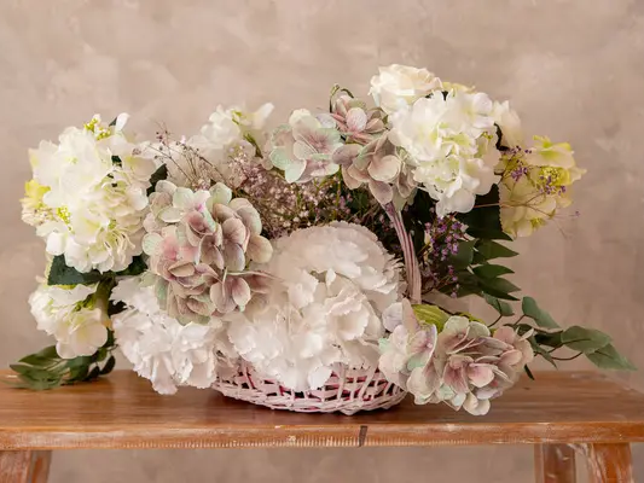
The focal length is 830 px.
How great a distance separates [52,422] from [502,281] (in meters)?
0.64

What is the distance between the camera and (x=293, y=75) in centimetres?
170

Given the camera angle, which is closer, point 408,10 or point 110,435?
point 110,435

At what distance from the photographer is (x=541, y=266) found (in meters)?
1.76

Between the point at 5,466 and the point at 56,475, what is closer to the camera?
the point at 5,466

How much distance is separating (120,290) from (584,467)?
1156 mm

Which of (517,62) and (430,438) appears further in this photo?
(517,62)

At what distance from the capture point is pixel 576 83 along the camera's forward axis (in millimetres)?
1756

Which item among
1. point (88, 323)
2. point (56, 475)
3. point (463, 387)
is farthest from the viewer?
point (56, 475)

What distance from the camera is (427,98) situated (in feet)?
3.36

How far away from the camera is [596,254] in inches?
69.9

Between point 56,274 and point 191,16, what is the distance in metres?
0.75

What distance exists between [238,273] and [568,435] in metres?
0.47

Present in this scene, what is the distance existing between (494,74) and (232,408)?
97 cm

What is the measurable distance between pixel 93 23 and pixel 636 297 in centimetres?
126

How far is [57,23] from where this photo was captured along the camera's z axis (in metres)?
1.63

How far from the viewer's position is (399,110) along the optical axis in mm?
1008

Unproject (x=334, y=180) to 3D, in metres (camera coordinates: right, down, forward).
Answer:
(0.02, -0.08, 1.11)

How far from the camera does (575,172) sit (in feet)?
3.85

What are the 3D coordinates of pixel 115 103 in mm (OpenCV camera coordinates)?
(-414, -277, 1658)

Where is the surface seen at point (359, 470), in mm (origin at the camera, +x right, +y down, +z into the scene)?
(78, 479, 1739)

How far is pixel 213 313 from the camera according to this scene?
100 cm

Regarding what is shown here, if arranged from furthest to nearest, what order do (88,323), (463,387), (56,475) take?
(56,475)
(88,323)
(463,387)
